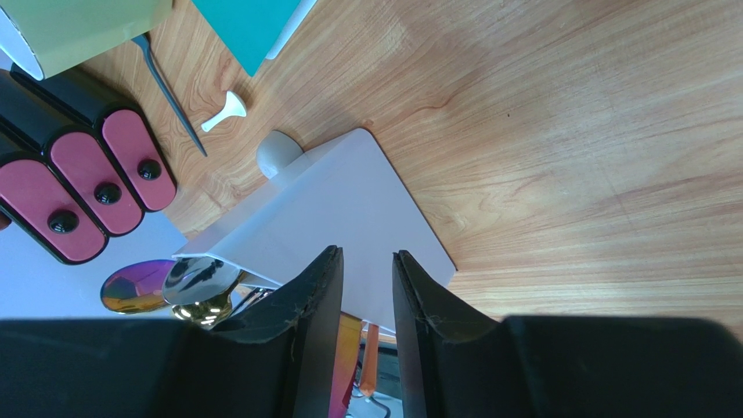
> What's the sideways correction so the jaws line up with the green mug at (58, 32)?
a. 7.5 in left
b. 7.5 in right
a
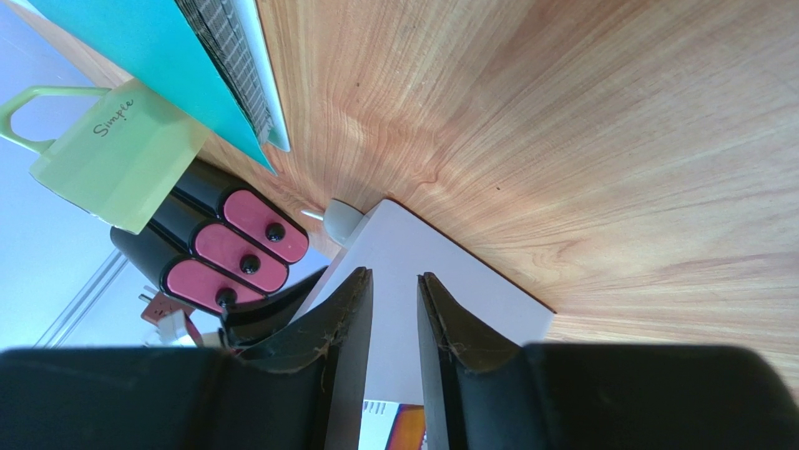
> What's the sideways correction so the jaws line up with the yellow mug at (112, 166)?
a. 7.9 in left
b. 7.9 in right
a
